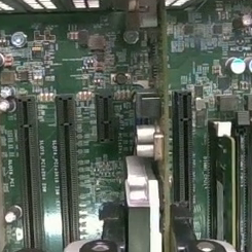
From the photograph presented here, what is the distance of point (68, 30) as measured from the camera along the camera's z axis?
21.2cm

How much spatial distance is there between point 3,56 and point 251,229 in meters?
0.167

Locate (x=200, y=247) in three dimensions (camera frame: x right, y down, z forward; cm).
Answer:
(2.0, 3.3, 11.5)

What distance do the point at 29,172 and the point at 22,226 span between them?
3.0 centimetres

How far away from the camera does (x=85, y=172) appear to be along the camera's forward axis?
0.224 metres

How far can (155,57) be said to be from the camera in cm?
20.8

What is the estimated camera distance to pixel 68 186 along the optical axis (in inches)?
8.81

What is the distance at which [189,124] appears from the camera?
218 millimetres

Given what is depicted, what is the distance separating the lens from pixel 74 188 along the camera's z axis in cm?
22.4

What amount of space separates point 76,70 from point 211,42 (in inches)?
2.93

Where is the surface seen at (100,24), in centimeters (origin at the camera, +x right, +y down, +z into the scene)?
(-1.4, -5.4, 21.3)

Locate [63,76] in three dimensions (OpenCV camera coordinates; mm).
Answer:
(-34, -27, 216)

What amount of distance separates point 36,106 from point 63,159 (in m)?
0.032

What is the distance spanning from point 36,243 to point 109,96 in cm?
9.0

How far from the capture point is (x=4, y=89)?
20.7 centimetres

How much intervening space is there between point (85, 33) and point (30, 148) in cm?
6.8

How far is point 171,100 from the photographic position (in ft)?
0.714

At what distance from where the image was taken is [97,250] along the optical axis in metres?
0.110
